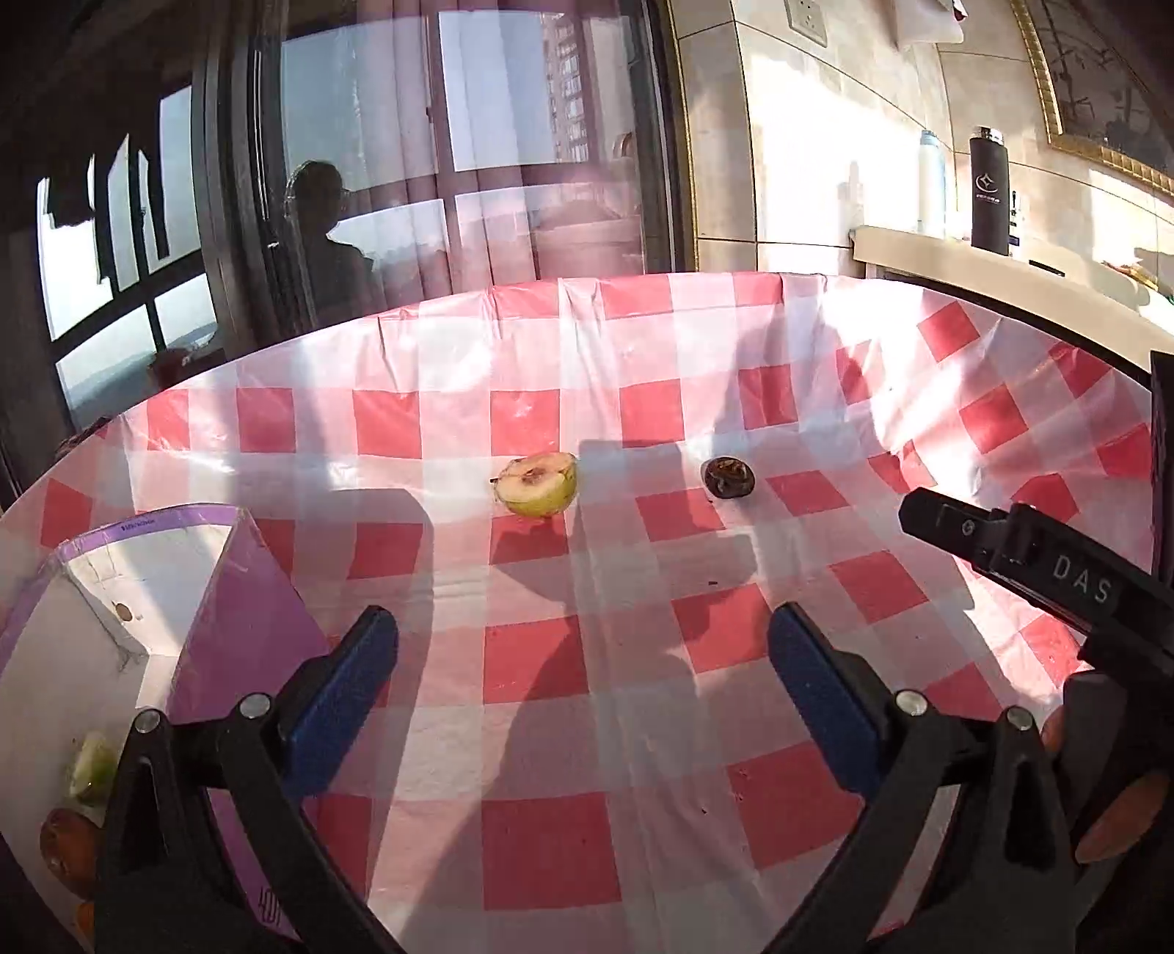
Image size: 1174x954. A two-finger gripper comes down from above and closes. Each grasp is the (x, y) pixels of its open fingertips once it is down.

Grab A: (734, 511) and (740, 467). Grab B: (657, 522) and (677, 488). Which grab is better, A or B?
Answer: A

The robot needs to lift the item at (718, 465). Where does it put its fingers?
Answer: [[698, 501], [759, 473]]

